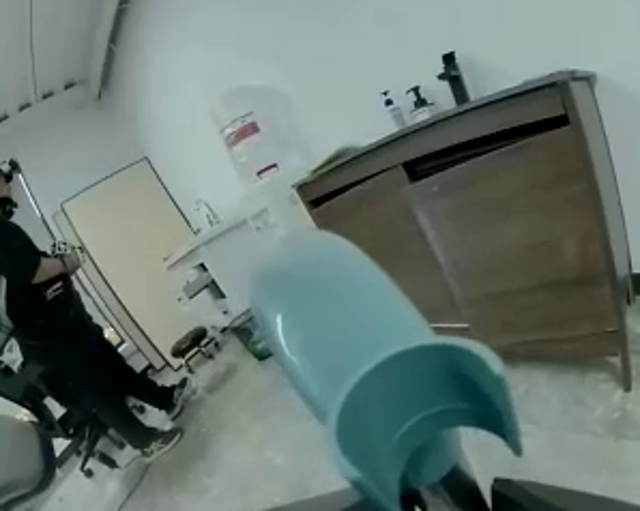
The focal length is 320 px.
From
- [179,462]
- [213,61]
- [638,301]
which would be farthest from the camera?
[213,61]

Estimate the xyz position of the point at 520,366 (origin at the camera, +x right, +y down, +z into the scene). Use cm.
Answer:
(61.8, 33.9, 84.5)

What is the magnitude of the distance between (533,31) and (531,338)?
2.943ft

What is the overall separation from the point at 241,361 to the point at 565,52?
2.362 metres

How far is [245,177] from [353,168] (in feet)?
3.323

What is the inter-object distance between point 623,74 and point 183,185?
10.184 ft

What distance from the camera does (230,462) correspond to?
4.189 feet

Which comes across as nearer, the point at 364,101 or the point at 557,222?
the point at 557,222

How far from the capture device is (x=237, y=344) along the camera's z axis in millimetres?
2667

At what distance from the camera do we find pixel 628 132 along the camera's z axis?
0.657 metres

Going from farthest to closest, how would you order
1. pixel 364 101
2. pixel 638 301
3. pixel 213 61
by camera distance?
pixel 213 61, pixel 364 101, pixel 638 301

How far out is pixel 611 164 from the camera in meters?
0.678

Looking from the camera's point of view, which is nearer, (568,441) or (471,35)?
(568,441)

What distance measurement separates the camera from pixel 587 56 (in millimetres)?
672

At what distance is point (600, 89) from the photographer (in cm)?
67.8

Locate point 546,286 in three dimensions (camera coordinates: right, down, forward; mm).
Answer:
(484, 51, 591)

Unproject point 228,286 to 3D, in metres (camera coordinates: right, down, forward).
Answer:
(-0.590, 0.187, 2.213)

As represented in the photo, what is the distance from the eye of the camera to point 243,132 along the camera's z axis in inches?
64.97

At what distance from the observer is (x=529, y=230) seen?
0.572 metres

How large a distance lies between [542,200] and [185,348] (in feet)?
8.915

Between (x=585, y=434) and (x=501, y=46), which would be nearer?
(x=585, y=434)

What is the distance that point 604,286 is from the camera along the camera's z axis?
496mm

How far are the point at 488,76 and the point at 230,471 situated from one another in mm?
1735
